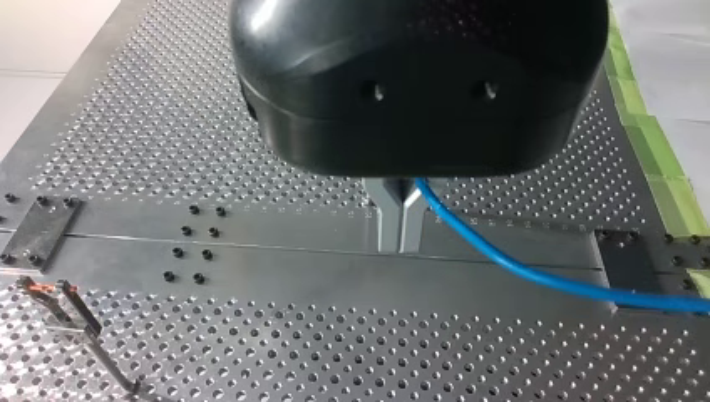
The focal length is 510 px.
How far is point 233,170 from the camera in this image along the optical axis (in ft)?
2.040

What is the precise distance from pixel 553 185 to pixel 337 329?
320 mm

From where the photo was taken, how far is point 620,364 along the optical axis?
46.8cm

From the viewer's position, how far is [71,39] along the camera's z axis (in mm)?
1720

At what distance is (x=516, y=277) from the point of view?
528 mm

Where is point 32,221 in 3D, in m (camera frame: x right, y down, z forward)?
(-0.358, 0.005, 0.557)

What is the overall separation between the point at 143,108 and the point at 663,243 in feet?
2.185

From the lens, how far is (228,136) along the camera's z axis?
0.661 meters

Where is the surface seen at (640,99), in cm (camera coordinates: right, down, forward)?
(39.6, -16.6, 72.4)

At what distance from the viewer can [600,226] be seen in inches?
22.57

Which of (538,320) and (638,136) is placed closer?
(538,320)

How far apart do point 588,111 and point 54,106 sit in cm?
73.0

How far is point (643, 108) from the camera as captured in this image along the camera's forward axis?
2.339 ft

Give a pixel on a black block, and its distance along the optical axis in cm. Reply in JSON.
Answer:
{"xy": [628, 260], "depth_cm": 53.9}

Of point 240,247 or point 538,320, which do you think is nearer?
point 538,320

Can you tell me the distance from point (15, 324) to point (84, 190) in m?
0.174

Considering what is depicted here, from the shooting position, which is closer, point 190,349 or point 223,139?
point 190,349

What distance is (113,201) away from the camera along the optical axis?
584 millimetres
